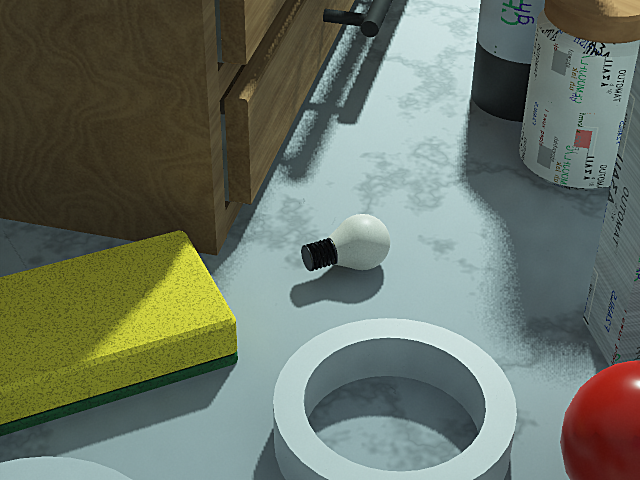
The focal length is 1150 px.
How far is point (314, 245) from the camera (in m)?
0.567
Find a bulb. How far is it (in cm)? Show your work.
Position in the image: (350, 245)
Edges: (314, 242), (389, 241)
Span in pixels = √((389 - 314)² + (242 - 241)²) = 75 px
Actual span ≈ 3.7 cm
Depth = focal length · actual span / span in pixels = 1150 · 3.7 / 75 = 56.7 cm
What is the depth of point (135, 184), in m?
0.575
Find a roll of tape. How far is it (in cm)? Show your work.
Position in the image: (397, 358)
Edges: (273, 398), (514, 398)
Span in pixels = 514 - 273 = 241 px
Actual span ≈ 10.1 cm
Depth = focal length · actual span / span in pixels = 1150 · 10.1 / 241 = 48.2 cm
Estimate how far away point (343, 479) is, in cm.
44.7
